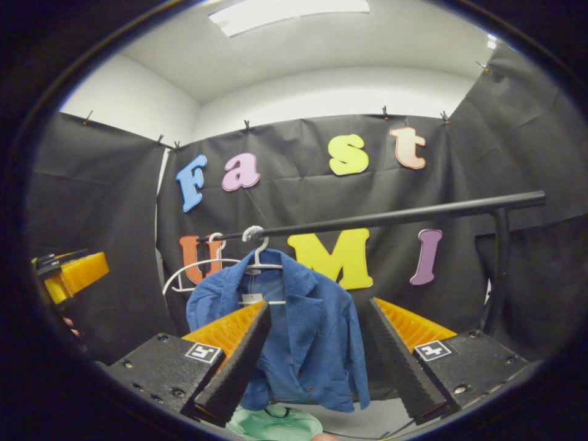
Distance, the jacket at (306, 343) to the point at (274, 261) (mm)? Looks like 220 mm.
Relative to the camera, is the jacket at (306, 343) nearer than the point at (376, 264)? yes
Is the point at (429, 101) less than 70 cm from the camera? no
